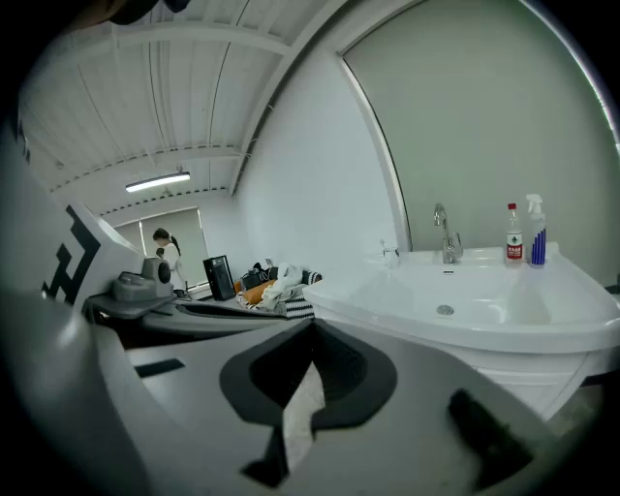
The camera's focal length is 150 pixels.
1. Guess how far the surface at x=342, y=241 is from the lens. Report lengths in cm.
104.6cm
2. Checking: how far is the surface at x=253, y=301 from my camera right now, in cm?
151.2cm
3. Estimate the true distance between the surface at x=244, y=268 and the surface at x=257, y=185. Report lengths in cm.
221.3cm
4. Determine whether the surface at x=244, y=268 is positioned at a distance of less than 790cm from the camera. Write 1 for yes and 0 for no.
1
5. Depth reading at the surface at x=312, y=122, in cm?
100.4cm
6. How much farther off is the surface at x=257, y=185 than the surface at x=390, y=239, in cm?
142.2cm
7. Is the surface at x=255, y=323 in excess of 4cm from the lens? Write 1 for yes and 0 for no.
1
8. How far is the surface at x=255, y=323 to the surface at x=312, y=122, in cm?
142.3cm
